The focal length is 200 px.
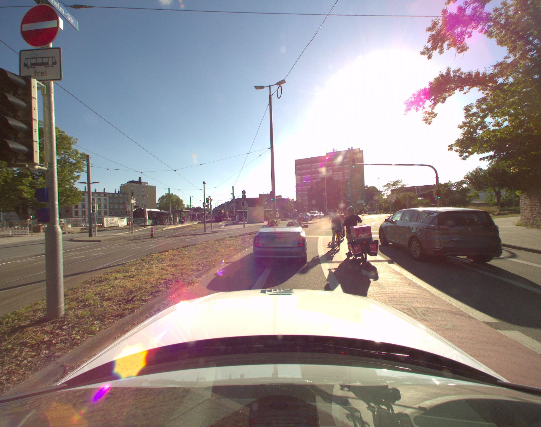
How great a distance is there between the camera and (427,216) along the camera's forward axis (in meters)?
6.02

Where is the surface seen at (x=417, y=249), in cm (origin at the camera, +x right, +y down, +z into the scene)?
(443, 113, 627)

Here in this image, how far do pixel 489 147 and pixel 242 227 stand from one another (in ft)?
73.0

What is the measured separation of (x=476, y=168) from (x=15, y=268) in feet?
214

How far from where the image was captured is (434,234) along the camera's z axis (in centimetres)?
564

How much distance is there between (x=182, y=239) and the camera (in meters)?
14.5

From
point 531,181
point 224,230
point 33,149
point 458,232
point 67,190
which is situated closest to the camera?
point 33,149

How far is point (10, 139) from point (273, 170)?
1458 centimetres

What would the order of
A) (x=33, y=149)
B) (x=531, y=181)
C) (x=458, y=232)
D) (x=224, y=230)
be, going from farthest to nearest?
(x=224, y=230) → (x=531, y=181) → (x=458, y=232) → (x=33, y=149)

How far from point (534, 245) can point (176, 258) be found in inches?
525

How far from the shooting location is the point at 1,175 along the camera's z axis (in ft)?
98.3

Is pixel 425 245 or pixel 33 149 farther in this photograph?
pixel 425 245

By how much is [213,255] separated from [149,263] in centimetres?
188

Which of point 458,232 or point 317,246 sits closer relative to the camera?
point 458,232

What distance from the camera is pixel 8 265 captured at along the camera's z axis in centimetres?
734

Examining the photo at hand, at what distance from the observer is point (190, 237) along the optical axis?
15.3 meters

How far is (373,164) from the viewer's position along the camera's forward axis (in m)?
16.9

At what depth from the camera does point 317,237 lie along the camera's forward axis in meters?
12.5

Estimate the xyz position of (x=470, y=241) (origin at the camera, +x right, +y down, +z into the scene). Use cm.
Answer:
(521, 76, 537)

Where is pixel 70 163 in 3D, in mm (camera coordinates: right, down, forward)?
(-43750, -10295, 43515)

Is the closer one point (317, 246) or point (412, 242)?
point (412, 242)

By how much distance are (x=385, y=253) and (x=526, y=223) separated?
51.9ft

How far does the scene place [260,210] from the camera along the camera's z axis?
34969mm
